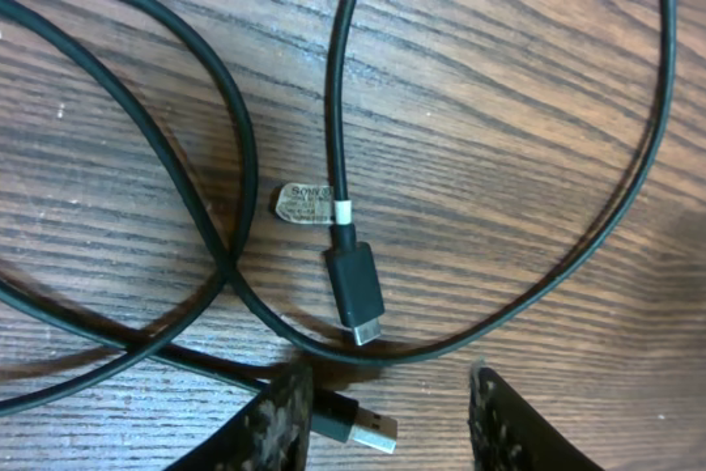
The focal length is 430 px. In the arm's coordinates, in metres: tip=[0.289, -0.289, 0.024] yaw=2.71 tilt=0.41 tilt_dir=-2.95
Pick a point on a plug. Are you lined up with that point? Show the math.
Plug: pixel (351, 266)
Going straight down, the gripper lands at: (364, 340)
Offset right in the image ≈ -0.003 m
Offset up in the image ≈ 0.022 m
Image right, in the arm's axes = (cos(yaw), sin(yaw)) = (cos(2.71), sin(2.71)) = (-0.908, 0.418)
Image up, in the arm's axes = (-sin(yaw), cos(yaw)) = (-0.418, -0.908)
Move = offset right · image right + offset up · image up = -0.003 · (-0.908, 0.418) + 0.022 · (-0.418, -0.908) = (-0.006, -0.021) m
Goal = tip + move = (0.289, -0.289) + (-0.006, -0.021) = (0.283, -0.310) m
Length of the move = √((-0.006)² + (-0.021)²) = 0.022 m
Lined up (within 0.02 m)? 0.022 ≥ 0.02, so no
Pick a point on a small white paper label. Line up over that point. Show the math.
Small white paper label: pixel (305, 202)
Going straight down, the gripper lands at: (364, 340)
Offset right in the image ≈ -0.014 m
Offset up in the image ≈ 0.038 m
Image right, in the arm's axes = (cos(yaw), sin(yaw)) = (cos(2.71), sin(2.71)) = (-0.908, 0.418)
Image up, in the arm's axes = (-sin(yaw), cos(yaw)) = (-0.418, -0.908)
Move = offset right · image right + offset up · image up = -0.014 · (-0.908, 0.418) + 0.038 · (-0.418, -0.908) = (-0.003, -0.040) m
Goal = tip + move = (0.289, -0.289) + (-0.003, -0.040) = (0.286, -0.329) m
Length of the move = √((-0.003)² + (-0.040)²) = 0.040 m
Lined up to begin with (within 0.02 m)? 0.040 ≥ 0.02, so no
